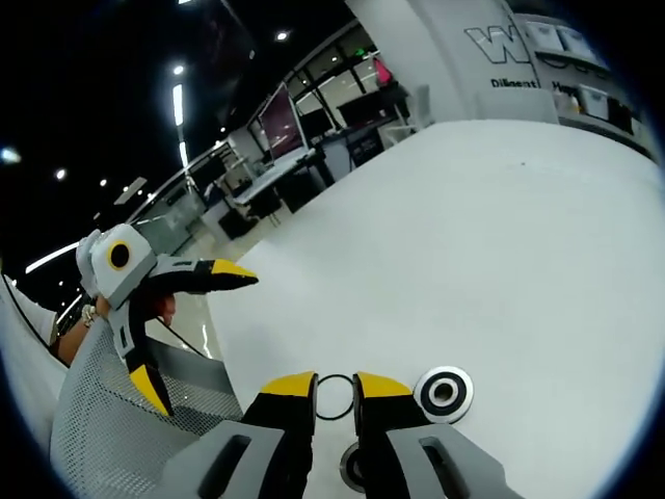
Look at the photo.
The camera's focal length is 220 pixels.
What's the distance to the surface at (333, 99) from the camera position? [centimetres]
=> 313 centimetres
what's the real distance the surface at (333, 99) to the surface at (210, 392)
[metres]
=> 4.25 metres
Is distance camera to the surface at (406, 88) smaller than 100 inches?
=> yes
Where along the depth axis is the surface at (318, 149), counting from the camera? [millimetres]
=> 620 millimetres
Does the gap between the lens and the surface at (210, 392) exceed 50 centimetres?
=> no
